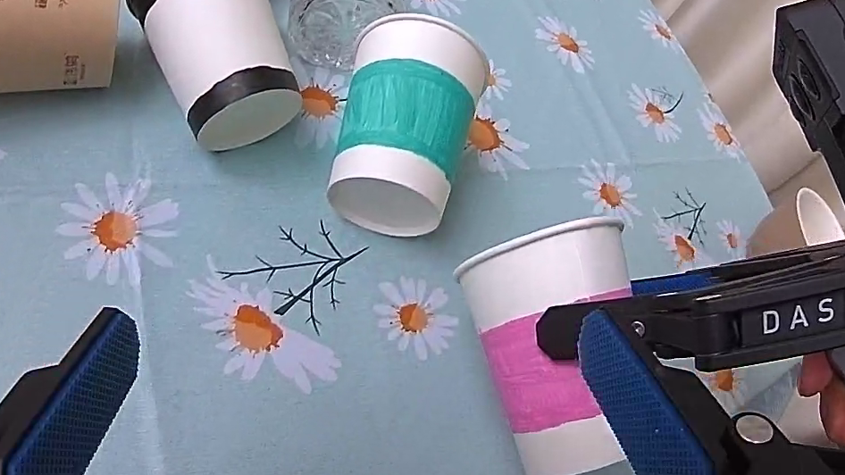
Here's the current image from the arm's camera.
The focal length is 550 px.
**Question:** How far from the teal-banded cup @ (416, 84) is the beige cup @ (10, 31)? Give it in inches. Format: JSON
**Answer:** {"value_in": 7.4}

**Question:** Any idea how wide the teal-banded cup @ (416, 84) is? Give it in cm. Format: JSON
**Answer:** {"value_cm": 5.8}

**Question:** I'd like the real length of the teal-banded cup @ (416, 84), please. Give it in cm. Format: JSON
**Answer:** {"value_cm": 10.9}

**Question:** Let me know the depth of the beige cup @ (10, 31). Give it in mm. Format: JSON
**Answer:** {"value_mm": 202}

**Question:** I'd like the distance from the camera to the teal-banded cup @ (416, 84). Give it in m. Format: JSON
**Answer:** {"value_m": 0.250}

